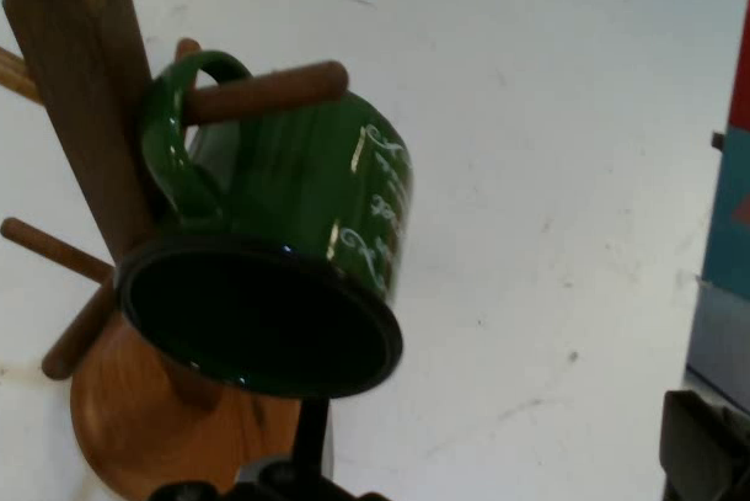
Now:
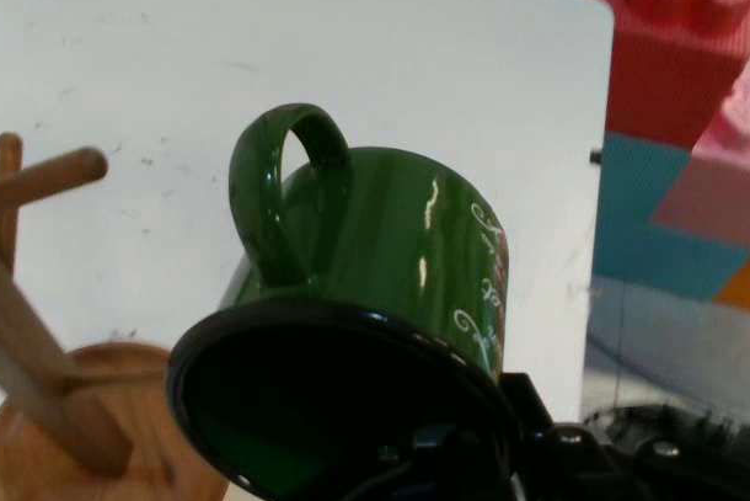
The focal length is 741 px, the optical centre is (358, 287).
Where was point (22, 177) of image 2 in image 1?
[259, 85]
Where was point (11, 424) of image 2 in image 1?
[106, 343]
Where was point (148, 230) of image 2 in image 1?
hidden
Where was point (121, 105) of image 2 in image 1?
[231, 33]
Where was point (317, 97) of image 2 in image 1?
[432, 48]
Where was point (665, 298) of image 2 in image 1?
[729, 300]
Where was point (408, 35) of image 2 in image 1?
out of view
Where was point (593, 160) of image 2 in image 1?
[714, 145]
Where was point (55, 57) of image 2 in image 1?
out of view
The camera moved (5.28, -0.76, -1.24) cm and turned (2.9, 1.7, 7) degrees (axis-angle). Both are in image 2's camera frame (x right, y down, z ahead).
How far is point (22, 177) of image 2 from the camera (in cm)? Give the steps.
Same point in image 1: (259, 85)
Lens distortion: small
With the camera's turn undone = (259, 85) rotated by (-2.9, -1.7, -7) degrees = (216, 139)
Shift in x = 216 - 22 = 194 px
Pixels from centre = 216 - 358 = -142 px
Depth = (focal length * move right - pixels from centre * move ahead) / shift = (741 * 5.28 - (-142) * (-1.24)) / 194 = (3912.48 - 176.08) / 194 = 3736.4 / 194 = 19.3 cm
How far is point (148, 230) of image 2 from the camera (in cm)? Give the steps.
Same point in image 1: hidden, so can't triangulate
Estimated depth ~ 54.5 cm
